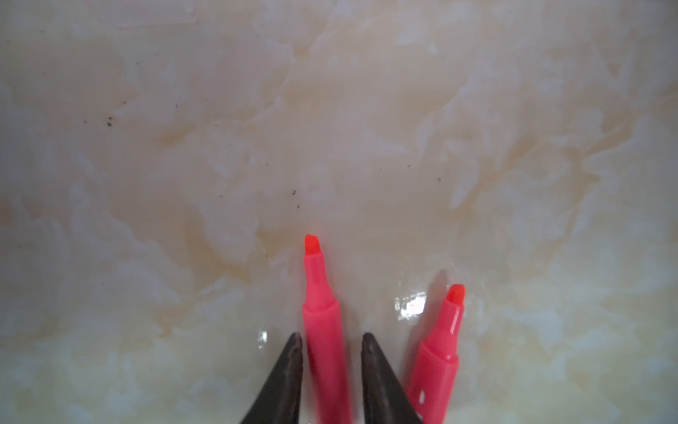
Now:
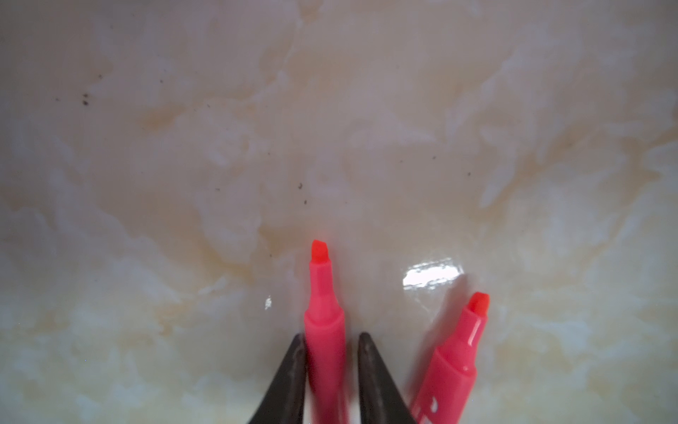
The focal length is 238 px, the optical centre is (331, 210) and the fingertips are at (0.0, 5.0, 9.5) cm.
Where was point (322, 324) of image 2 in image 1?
[318, 310]
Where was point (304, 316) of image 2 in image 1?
[300, 310]
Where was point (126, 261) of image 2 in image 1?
[131, 264]
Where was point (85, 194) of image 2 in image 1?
[100, 203]
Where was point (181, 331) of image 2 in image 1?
[180, 332]
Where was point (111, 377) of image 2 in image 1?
[107, 384]
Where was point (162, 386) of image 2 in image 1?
[157, 392]
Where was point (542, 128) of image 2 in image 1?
[497, 140]
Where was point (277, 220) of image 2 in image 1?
[273, 223]
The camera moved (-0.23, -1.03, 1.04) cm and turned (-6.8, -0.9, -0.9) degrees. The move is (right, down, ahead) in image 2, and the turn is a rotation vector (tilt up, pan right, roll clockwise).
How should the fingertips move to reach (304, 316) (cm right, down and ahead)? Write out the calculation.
Same point in image 1: (300, 310)
Lens distortion: small
Corrected for the turn = (300, 310) rotated by (6.8, 0.9, 0.9) degrees = (304, 278)
Shift in y = 278 − 316 = -38 px
Pixels from centre = 278 − 210 = 68 px
Depth = (focal length × move down − pixels from centre × move ahead) / shift = (238 × (-1.03) − 68 × 1.04) / (-38) = (-245.14 − 70.72) / (-38) = -315.86 / (-38) = 8.3 cm
Right of the camera ≈ -1.0 cm
Down from the camera ≈ 3.5 cm
Offset = (right, down, depth) − fingertips = (-1.0, 3.5, 8.3) − (0.0, 5.0, 9.5) = (-1.0, -1.5, -1.2) cm
Between the fingers? no
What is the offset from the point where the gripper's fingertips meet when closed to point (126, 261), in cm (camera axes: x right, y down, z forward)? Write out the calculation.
Same point in image 1: (131, 264)
Lens distortion: small
Corrected for the turn = (131, 264) rotated by (6.8, 0.9, 0.9) degrees = (140, 231)
Shift in y = 231 − 261 = -30 px
Pixels from centre = 231 − 210 = 21 px
Depth = (focal length × move down − pixels from centre × move ahead) / shift = (238 × (-1.03) − 21 × 1.04) / (-30) = (-245.14 − 21.84) / (-30) = -266.98 / (-30) = 8.9 cm
Right of the camera = (x − centre x) × depth / focal length = (126 − 331) × 8.9 / 238 = -7.7 cm
Down from the camera = (y − centre y) × depth / focal length = (261 − 210) × 8.9 / 238 = 1.9 cm
Offset = (right, down, depth) − fingertips = (-7.7, 1.9, 8.9) − (0.0, 5.0, 9.5) = (-7.7, -3.1, -0.6) cm
Between the fingers? no
